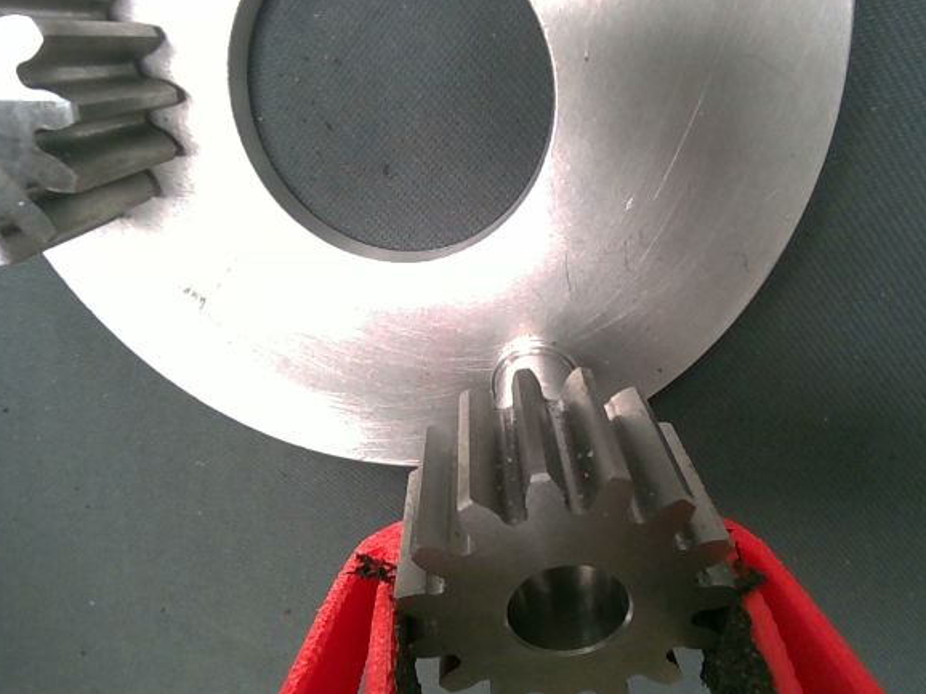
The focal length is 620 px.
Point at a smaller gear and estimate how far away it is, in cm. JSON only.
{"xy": [566, 556], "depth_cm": 7.2}
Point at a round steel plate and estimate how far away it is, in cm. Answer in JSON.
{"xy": [686, 188], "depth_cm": 10.2}
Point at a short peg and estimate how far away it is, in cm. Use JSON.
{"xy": [527, 371], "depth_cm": 9.3}
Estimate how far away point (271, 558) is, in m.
0.150
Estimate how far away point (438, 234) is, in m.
0.111
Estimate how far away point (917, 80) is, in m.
0.100
